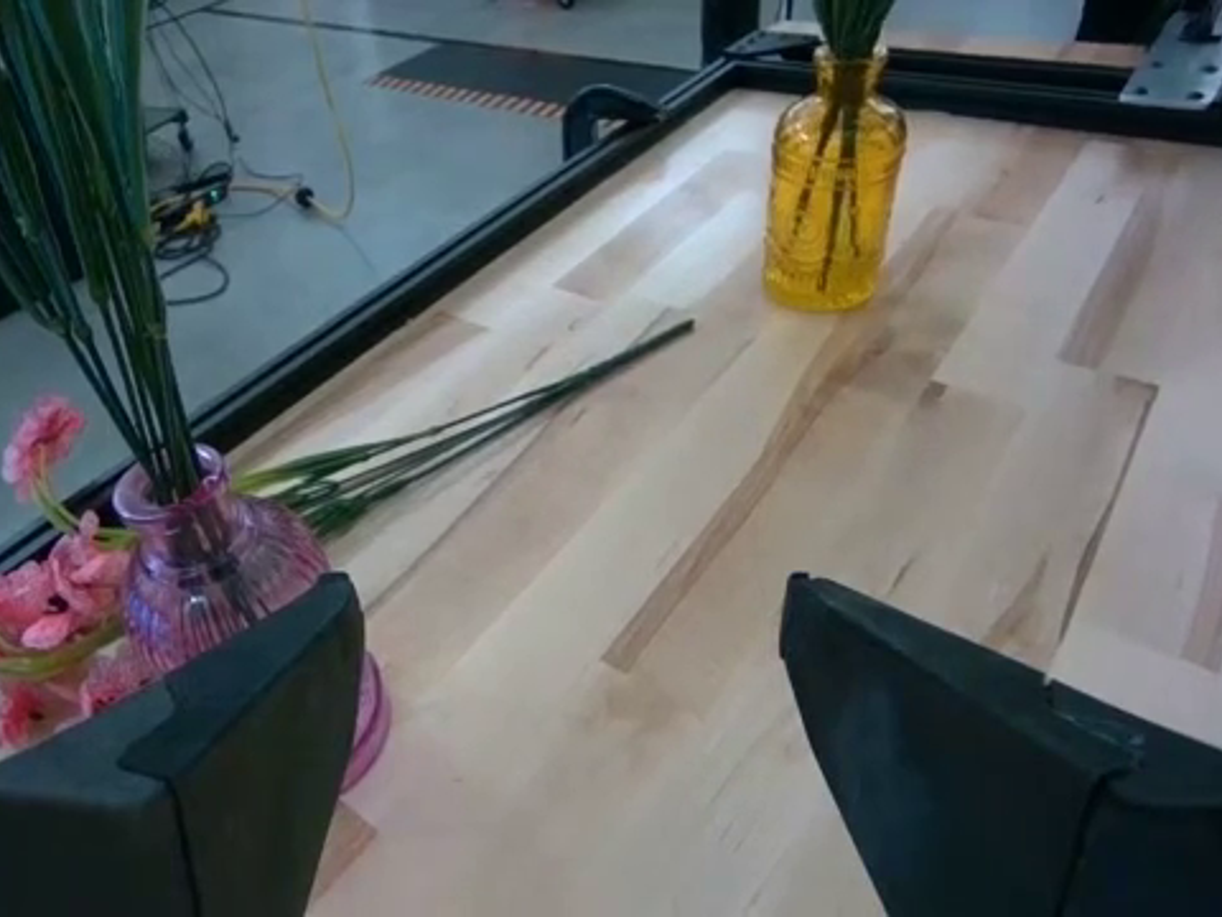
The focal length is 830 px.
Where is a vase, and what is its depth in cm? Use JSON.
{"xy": [838, 131], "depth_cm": 40.8}
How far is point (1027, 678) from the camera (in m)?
0.075
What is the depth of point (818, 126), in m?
0.410
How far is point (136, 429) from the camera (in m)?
0.203
